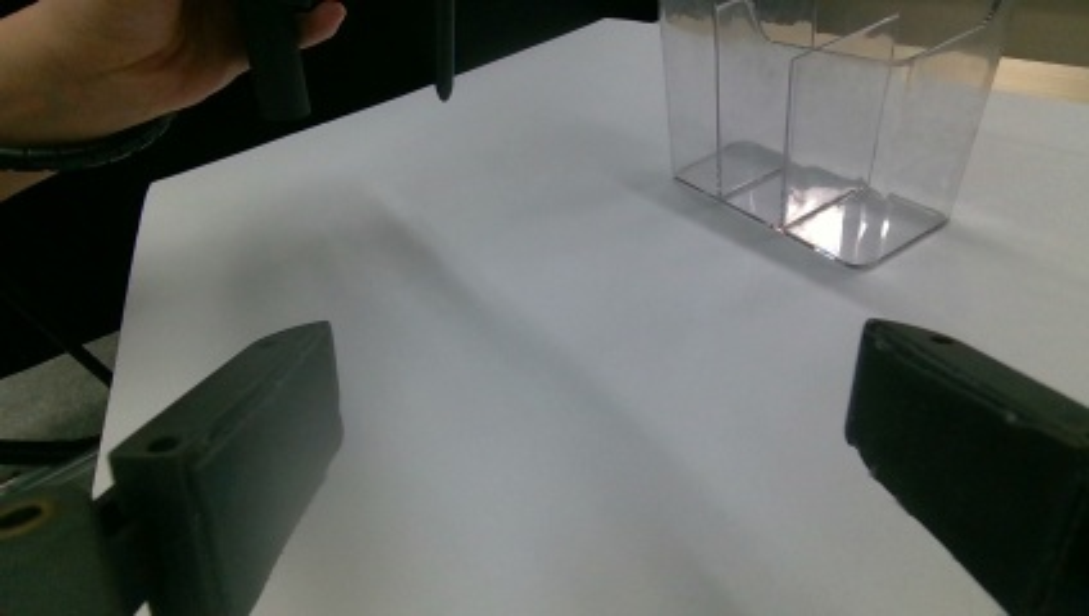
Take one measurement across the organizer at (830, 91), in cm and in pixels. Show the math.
Real size ≈ 12.9 cm
Edge pixels: (671, 133), (974, 133)
Apparent size = 974 - 671 = 303 px
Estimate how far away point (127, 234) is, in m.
1.309
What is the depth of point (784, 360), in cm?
20.2
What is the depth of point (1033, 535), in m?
0.057
